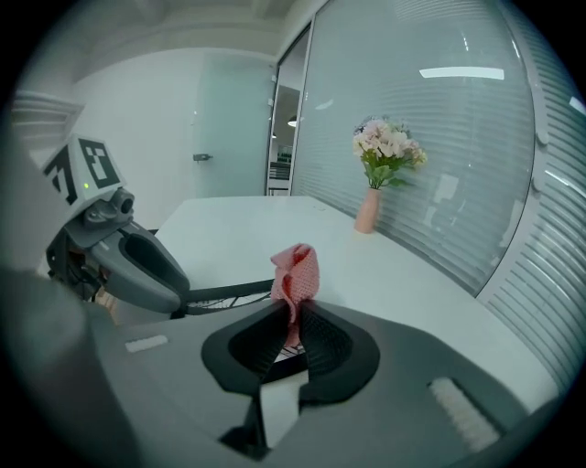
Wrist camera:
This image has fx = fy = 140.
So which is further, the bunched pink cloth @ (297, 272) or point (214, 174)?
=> point (214, 174)
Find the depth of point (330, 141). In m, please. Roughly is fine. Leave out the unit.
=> 0.59
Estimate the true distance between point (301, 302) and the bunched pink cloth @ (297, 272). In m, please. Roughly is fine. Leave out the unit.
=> 0.02
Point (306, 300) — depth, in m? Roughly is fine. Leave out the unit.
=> 0.10
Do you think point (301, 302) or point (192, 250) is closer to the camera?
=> point (301, 302)
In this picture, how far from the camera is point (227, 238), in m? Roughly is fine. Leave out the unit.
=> 0.27
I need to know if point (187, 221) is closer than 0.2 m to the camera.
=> No.
